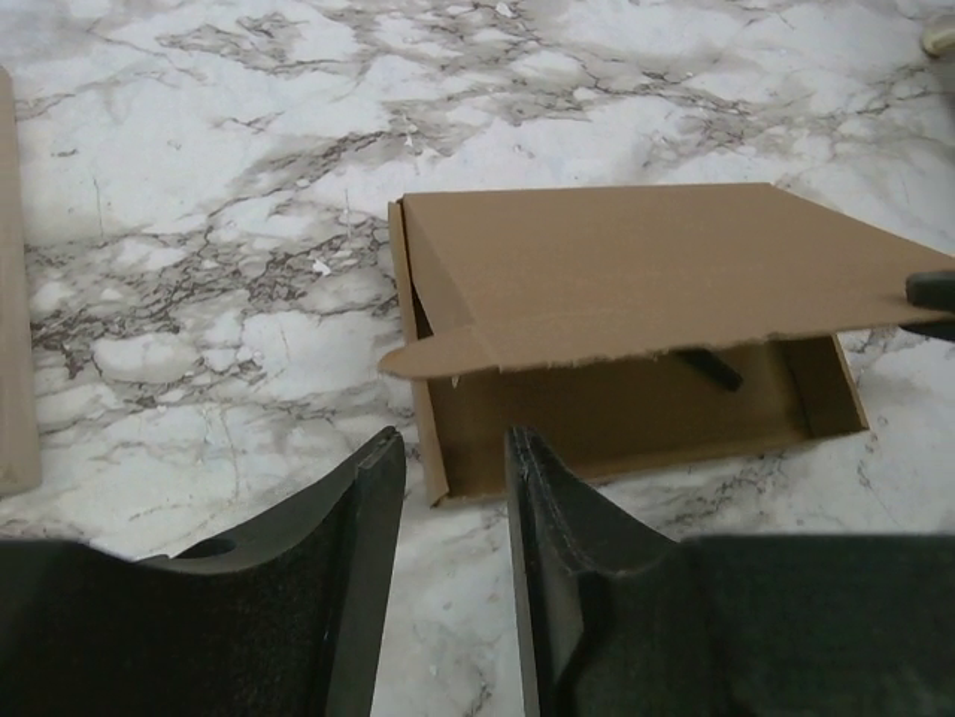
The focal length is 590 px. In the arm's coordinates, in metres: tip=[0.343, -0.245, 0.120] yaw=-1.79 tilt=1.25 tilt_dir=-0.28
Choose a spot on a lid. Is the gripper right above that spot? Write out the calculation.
Lid: pixel (561, 277)
Where the gripper would land: (422, 492)
Gap right in the picture ≈ 0.034 m
Gap up in the picture ≈ 0.054 m
Picture right, in the arm's axes = (cos(yaw), sin(yaw)) = (cos(-1.79), sin(-1.79)) = (-0.217, -0.976)
Picture up, in the arm's axes = (-sin(yaw), cos(yaw)) = (0.976, -0.217)
Move = gap right · picture right + gap up · picture up = 0.034 · (-0.217, -0.976) + 0.054 · (0.976, -0.217) = (0.045, -0.045) m
Goal = tip + move = (0.343, -0.245) + (0.045, -0.045) = (0.388, -0.290) m
Distance to move = √(0.045² + (-0.045)²) = 0.064 m
Lined up (within 0.02 m)? 0.064 ≥ 0.02, so no
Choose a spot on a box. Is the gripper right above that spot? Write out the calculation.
Box: pixel (575, 314)
Where the gripper would land: (422, 492)
Gap right in the picture ≈ 0.031 m
Gap up in the picture ≈ 0.032 m
Picture right, in the arm's axes = (cos(yaw), sin(yaw)) = (cos(-1.79), sin(-1.79)) = (-0.217, -0.976)
Picture up, in the arm's axes = (-sin(yaw), cos(yaw)) = (0.976, -0.217)
Move = gap right · picture right + gap up · picture up = 0.031 · (-0.217, -0.976) + 0.032 · (0.976, -0.217) = (0.025, -0.037) m
Goal = tip + move = (0.343, -0.245) + (0.025, -0.037) = (0.368, -0.282) m
Distance to move = √(0.025² + (-0.037)²) = 0.045 m
Lined up (within 0.02 m)? 0.045 ≥ 0.02, so no
